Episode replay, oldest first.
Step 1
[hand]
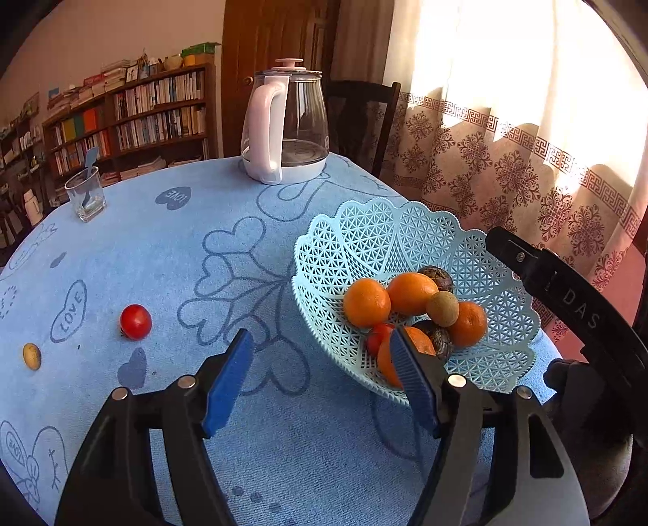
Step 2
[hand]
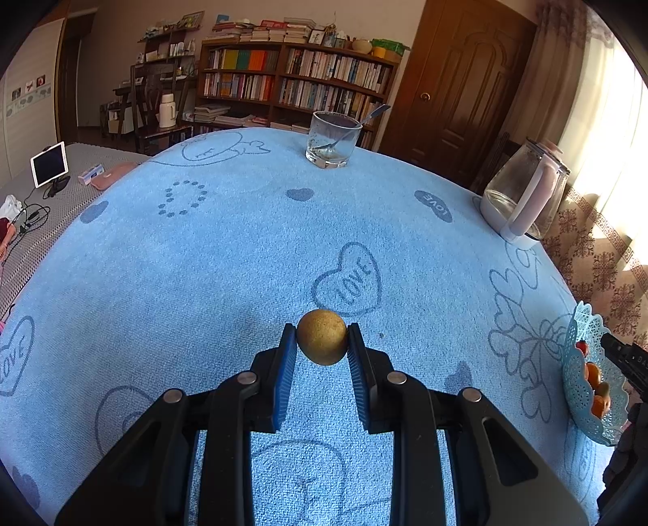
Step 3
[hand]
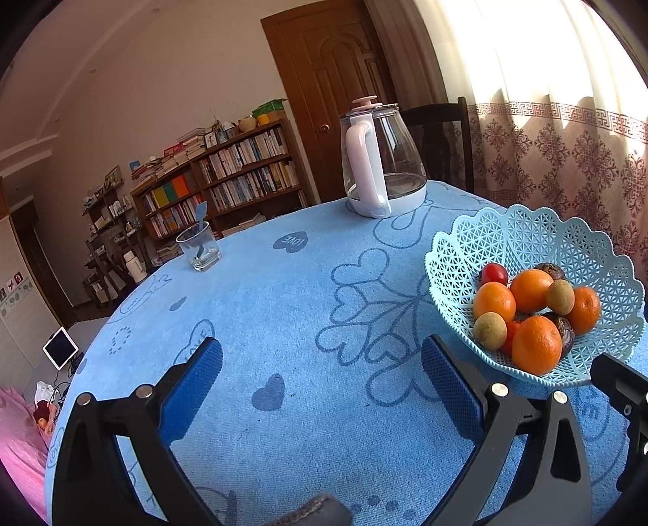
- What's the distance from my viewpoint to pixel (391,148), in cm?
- 37.0 cm
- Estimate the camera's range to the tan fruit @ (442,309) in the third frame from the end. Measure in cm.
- 16.6 cm
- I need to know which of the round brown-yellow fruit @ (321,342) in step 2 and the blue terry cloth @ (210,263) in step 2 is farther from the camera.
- the blue terry cloth
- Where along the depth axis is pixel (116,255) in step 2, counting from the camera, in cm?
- 15.6 cm
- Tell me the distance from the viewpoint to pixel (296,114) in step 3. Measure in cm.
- 168.9 cm
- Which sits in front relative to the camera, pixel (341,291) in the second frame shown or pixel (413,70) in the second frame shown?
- pixel (341,291) in the second frame shown
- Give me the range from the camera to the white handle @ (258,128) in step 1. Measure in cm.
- 27.1 cm
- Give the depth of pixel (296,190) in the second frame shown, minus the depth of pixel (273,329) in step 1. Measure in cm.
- 9.0 cm
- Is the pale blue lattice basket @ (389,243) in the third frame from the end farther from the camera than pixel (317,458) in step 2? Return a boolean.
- true
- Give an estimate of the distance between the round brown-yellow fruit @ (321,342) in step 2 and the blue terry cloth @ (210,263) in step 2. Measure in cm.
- 11.8 cm
